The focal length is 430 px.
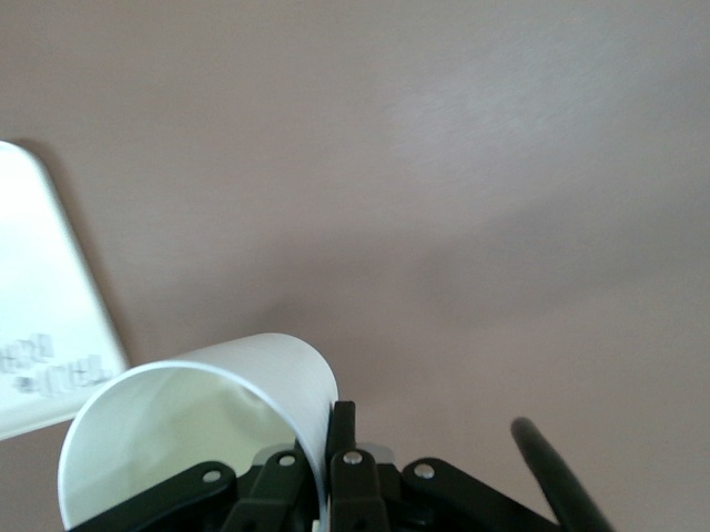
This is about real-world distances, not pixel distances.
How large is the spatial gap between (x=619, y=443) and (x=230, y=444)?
29.7 cm

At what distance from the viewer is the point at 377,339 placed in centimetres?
32.7

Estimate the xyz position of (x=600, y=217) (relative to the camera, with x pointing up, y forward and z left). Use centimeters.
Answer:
(3.5, 29.9, -17.1)

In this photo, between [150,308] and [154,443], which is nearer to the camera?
[154,443]

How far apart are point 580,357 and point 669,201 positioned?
12.6 cm

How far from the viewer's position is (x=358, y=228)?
0.314 metres

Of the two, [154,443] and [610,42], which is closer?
[154,443]

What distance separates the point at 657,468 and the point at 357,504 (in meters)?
0.345

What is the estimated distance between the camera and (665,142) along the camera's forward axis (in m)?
0.288

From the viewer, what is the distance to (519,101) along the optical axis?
29.1 centimetres

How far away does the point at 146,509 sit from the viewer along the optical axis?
0.097 metres

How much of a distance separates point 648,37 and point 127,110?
0.363m

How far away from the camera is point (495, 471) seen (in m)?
0.338

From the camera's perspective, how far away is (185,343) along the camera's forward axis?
340 mm

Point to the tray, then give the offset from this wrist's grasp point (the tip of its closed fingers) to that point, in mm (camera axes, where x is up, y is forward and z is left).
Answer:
(46, 321), offset (16, 180, 241)

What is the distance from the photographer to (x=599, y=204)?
11.74 inches

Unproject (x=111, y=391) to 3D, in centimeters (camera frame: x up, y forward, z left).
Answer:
(-3.6, 12.4, 7.2)

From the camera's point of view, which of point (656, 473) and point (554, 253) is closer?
point (554, 253)
